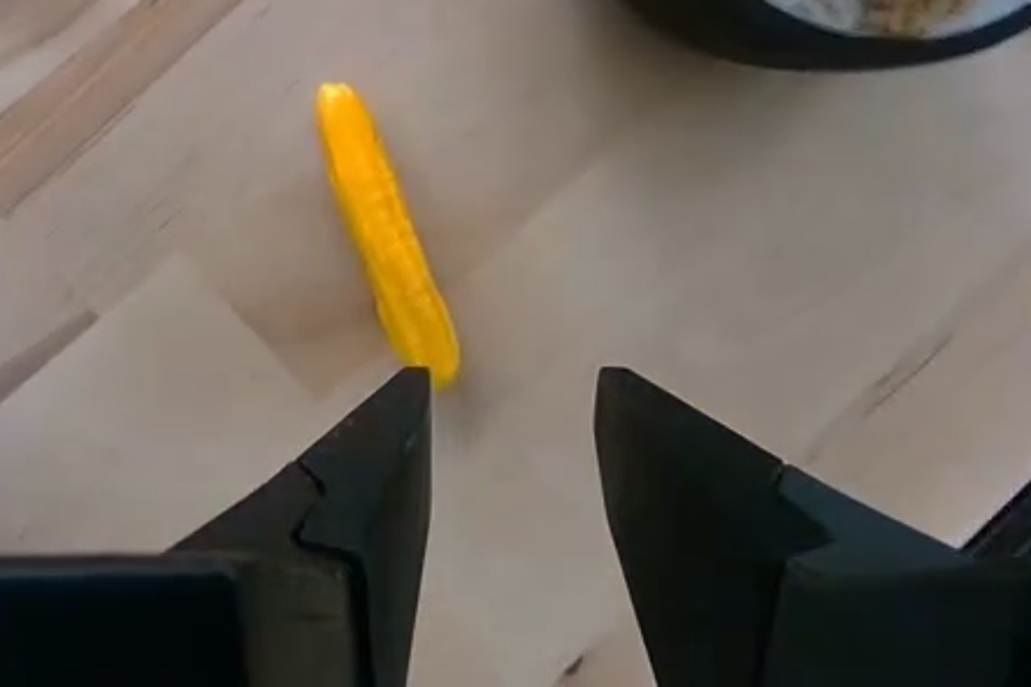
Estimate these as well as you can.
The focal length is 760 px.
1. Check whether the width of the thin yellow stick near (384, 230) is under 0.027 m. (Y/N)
Y
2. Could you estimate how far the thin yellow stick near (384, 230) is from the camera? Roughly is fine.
15 cm
